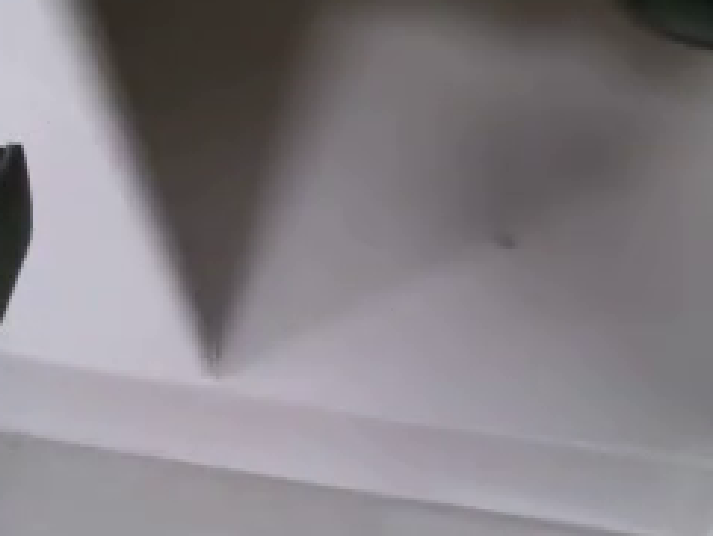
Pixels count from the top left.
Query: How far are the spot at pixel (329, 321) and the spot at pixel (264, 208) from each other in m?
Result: 0.059 metres
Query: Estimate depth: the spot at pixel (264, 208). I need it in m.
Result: 0.417 metres
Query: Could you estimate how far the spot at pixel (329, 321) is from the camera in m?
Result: 0.398 metres
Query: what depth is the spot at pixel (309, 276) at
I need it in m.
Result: 0.402 metres
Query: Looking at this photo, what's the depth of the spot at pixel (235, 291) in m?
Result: 0.398 metres
